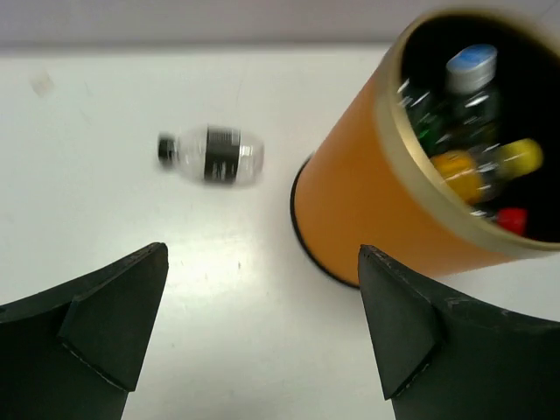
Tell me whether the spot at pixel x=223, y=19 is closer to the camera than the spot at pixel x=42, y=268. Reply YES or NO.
NO
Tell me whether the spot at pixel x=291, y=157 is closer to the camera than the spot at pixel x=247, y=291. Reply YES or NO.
NO
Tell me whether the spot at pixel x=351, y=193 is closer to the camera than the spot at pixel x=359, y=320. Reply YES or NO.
YES
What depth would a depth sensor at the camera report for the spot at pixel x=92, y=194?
approximately 43.9cm
